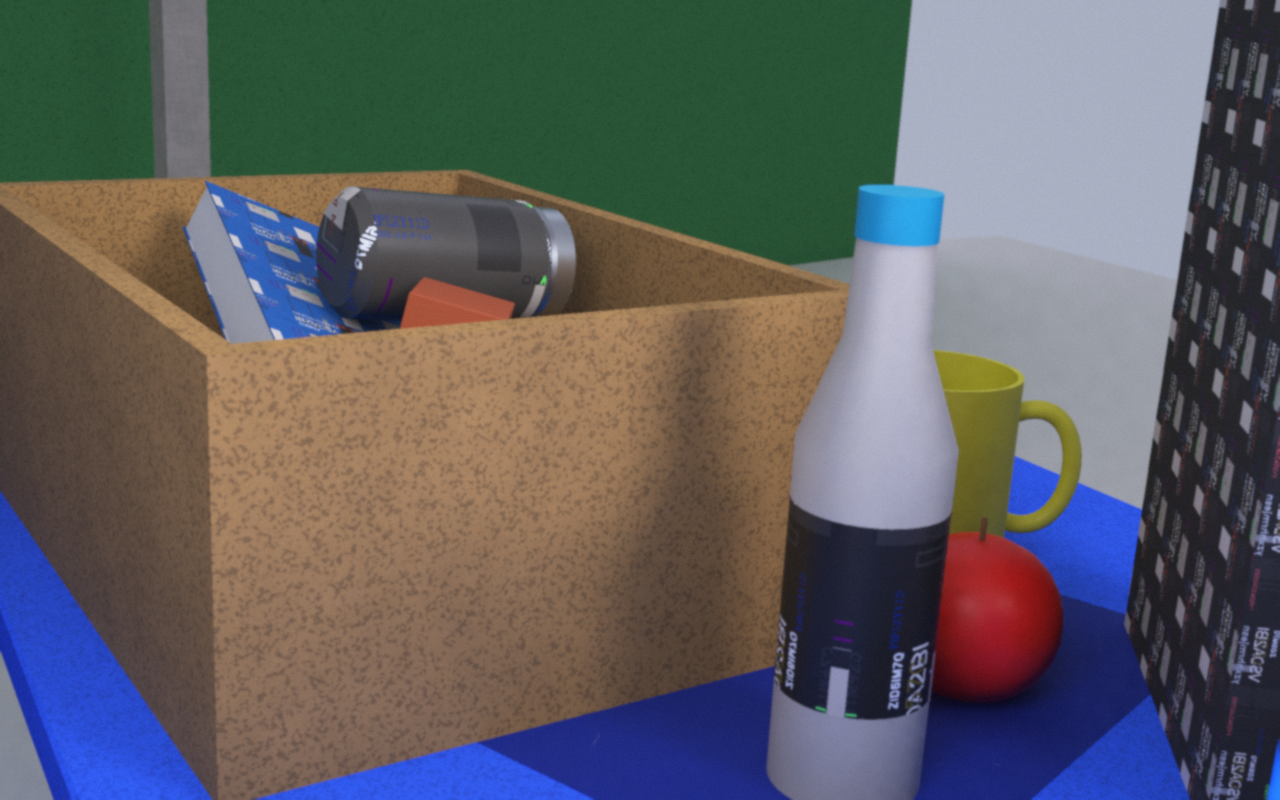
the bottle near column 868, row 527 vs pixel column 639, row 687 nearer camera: The bottle near column 868, row 527
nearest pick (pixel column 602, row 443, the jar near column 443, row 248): Pixel column 602, row 443
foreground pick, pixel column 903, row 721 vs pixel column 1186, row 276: Pixel column 903, row 721
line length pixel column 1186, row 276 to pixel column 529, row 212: 32.1 cm
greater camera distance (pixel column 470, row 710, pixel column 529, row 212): Pixel column 529, row 212
